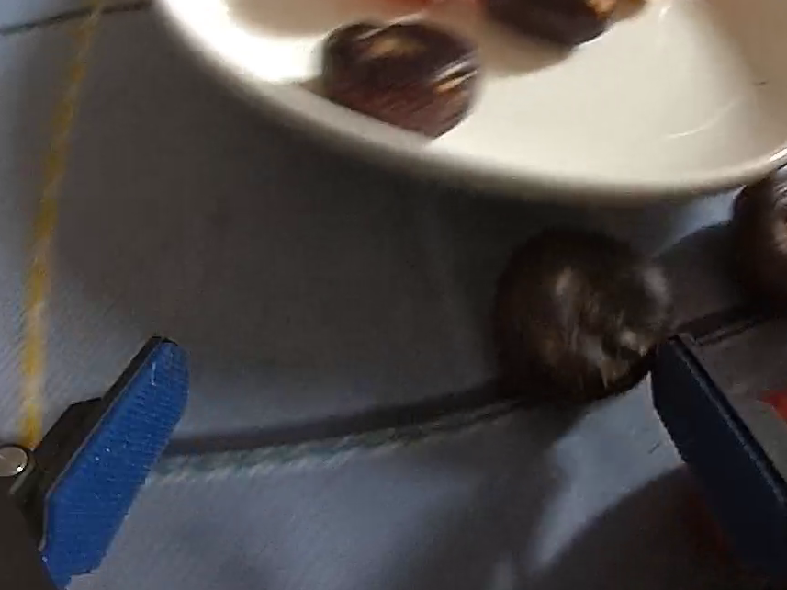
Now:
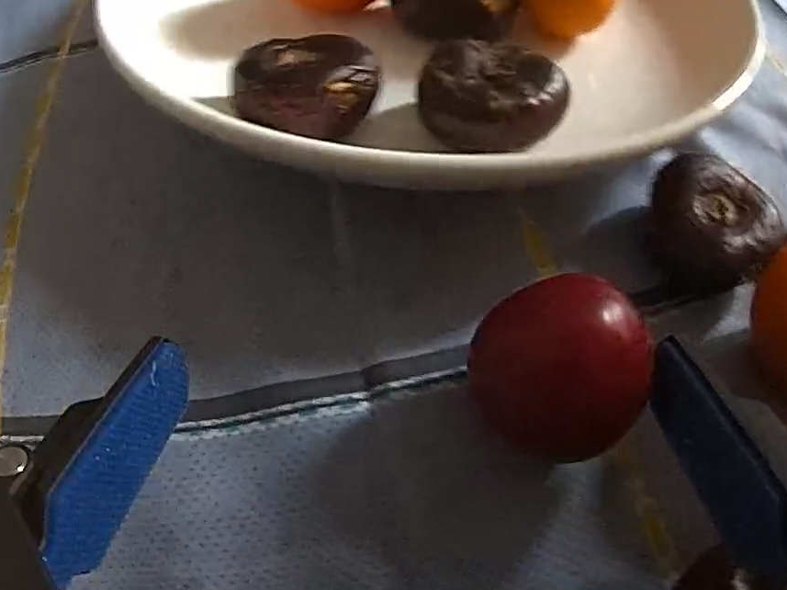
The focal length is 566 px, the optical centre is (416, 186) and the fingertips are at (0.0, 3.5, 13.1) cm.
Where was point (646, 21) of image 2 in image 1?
[715, 30]
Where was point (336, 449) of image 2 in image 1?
[420, 483]
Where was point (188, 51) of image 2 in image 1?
[254, 25]
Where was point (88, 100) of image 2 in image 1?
[125, 74]
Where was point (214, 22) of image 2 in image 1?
out of view
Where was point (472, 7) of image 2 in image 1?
[574, 6]
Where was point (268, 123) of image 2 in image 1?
[373, 118]
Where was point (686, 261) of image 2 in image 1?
[769, 285]
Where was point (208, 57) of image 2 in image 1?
[277, 33]
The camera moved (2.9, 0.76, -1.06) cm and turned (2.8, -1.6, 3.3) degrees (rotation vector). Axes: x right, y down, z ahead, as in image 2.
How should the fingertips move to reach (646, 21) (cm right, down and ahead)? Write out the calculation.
Match in image 1: (715, 30)
Lens distortion: too large to triangulate
Depth by eye ≈ 21.6 cm
Right of the camera ≈ 9.6 cm
Down from the camera ≈ -6.9 cm
Offset = (right, down, depth) - fingertips = (9.6, -6.9, 21.6) - (0.0, 3.5, 13.1) = (9.6, -10.4, 8.5) cm
Is that point where the fingertips would close? no
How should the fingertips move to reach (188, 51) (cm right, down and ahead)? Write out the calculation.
Match in image 1: (254, 25)
Lens distortion: too large to triangulate
Depth by eye ≈ 18.6 cm
Right of the camera ≈ -8.1 cm
Down from the camera ≈ -4.8 cm
Offset = (right, down, depth) - fingertips = (-8.1, -4.8, 18.6) - (0.0, 3.5, 13.1) = (-8.1, -8.3, 5.5) cm
Is that point where the fingertips would close? no
